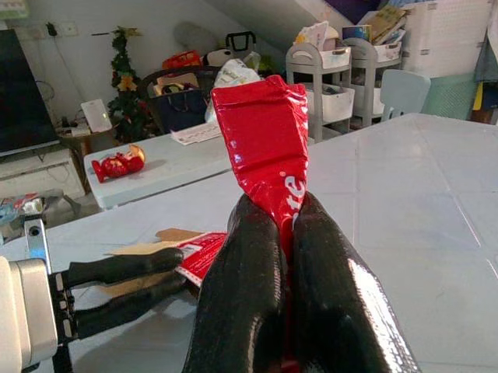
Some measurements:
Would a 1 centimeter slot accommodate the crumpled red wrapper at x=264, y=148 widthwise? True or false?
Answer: false
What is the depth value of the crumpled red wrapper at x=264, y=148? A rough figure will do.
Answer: approx. 9 centimeters
